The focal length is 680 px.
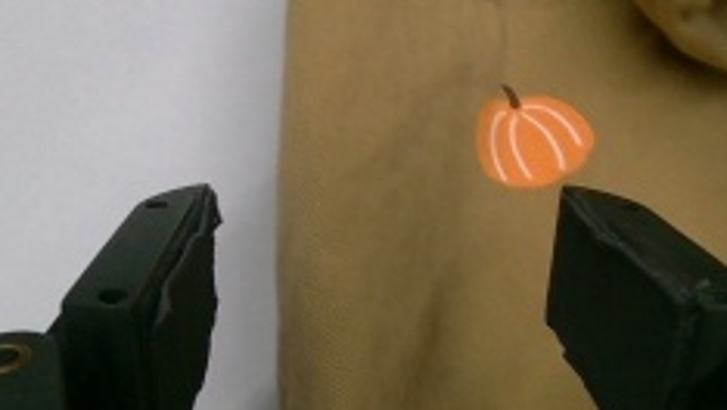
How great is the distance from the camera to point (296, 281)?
10.8 centimetres

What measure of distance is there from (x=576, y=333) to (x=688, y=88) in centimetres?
10.0

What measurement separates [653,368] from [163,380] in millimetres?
54

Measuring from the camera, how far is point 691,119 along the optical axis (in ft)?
0.518

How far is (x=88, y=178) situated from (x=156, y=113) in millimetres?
23

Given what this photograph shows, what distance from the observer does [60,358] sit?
6.9cm

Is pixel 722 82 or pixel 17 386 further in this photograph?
pixel 722 82

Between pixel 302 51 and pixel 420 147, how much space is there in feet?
0.103

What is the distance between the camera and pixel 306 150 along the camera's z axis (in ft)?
0.402

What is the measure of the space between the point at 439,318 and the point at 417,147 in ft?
0.112

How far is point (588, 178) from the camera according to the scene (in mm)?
144

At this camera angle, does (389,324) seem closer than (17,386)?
No

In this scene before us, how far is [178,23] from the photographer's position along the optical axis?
6.95 inches

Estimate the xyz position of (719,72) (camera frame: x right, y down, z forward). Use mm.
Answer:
(86, -32, 167)

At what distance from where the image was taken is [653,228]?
0.087 meters

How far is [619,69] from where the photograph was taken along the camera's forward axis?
164mm

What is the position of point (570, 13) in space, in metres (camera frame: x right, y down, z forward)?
(0.051, -0.047, 0.170)

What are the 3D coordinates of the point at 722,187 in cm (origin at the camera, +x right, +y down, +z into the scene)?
(7.7, -0.4, 14.7)

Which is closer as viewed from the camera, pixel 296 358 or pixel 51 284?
pixel 296 358

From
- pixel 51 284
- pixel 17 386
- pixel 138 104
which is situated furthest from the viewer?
pixel 138 104

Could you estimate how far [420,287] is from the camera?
0.116 m

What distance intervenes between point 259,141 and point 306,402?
7.5 cm

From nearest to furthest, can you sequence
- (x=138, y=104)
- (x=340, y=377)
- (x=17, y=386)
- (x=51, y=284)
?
1. (x=17, y=386)
2. (x=340, y=377)
3. (x=51, y=284)
4. (x=138, y=104)
